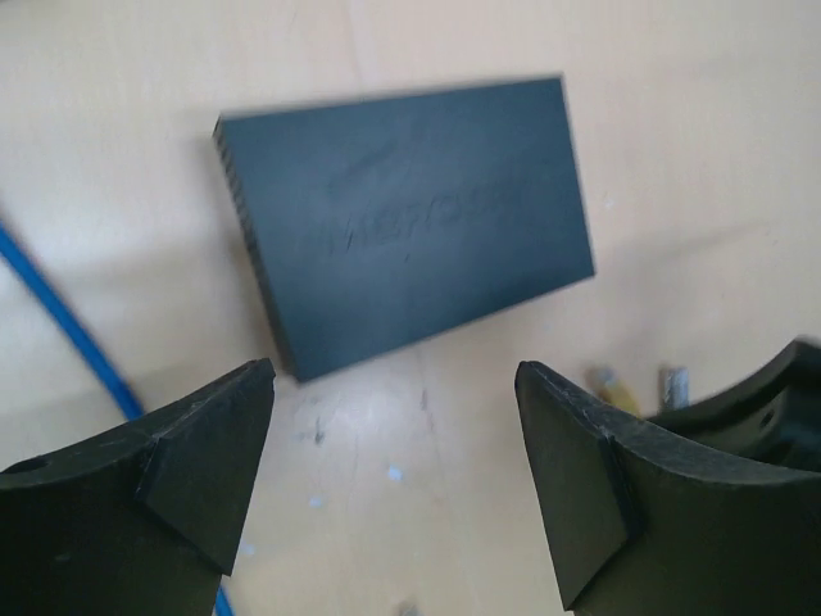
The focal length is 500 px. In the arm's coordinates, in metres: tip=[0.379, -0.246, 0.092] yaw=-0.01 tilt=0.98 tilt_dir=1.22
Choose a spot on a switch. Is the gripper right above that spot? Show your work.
Switch: pixel (336, 308)
Where the gripper would land: (339, 358)
Offset right in the picture ≈ -0.001 m
Offset up in the picture ≈ 0.019 m
Picture right, in the arm's axes = (cos(yaw), sin(yaw)) = (cos(-0.01), sin(-0.01)) = (1.000, -0.010)
Picture up, in the arm's axes = (-sin(yaw), cos(yaw)) = (0.010, 1.000)
Move = offset right * picture right + offset up * picture up = -0.001 * (1.000, -0.010) + 0.019 * (0.010, 1.000) = (-0.001, 0.019) m
New position = tip + move = (0.379, -0.246) + (-0.001, 0.019) = (0.378, -0.227) m
Distance to move = sqrt((-0.001)^2 + 0.019^2) = 0.019 m
Lined up (within 0.02 m)? 0.019 < 0.02, so yes
